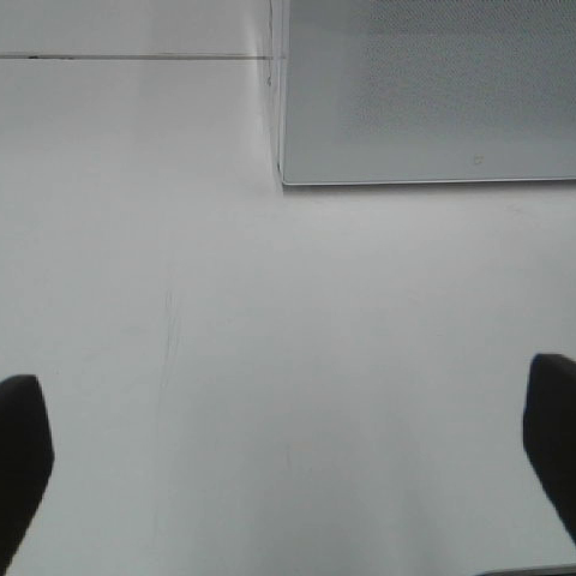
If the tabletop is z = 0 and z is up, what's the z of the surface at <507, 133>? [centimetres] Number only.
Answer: 6
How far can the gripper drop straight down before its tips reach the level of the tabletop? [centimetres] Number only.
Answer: 26
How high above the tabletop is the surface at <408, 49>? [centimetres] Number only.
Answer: 14
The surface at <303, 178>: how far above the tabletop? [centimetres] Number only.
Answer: 2
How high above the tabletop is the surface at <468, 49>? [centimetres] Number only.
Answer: 14
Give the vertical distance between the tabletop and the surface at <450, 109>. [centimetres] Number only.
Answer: 9
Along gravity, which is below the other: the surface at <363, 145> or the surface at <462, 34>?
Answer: surface at <363, 145>
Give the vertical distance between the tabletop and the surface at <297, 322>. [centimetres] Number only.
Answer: 0
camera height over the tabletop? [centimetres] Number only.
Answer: 37
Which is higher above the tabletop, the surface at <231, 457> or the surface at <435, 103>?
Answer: surface at <435, 103>
